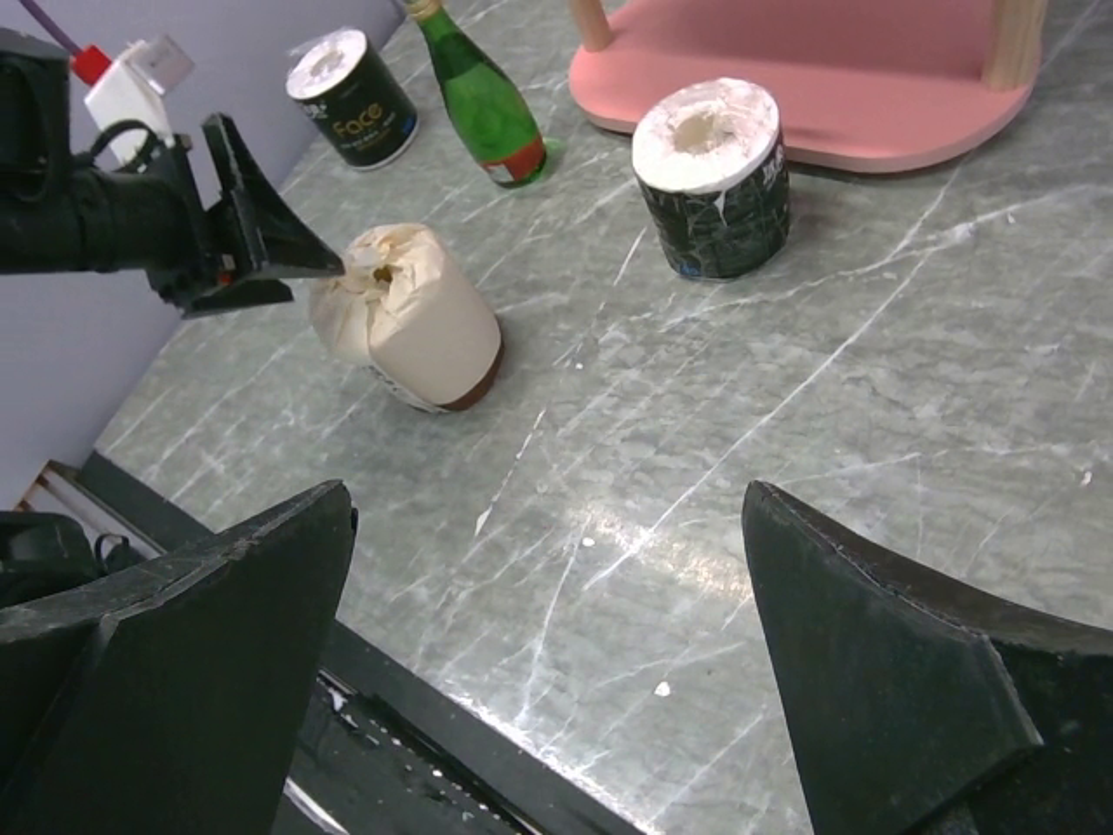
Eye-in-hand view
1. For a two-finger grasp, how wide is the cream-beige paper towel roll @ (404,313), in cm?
Approximately 9.9 centimetres.
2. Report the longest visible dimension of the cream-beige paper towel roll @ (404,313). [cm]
Approximately 15.0 centimetres.
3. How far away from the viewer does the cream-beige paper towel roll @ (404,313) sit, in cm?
Approximately 47.4 centimetres.
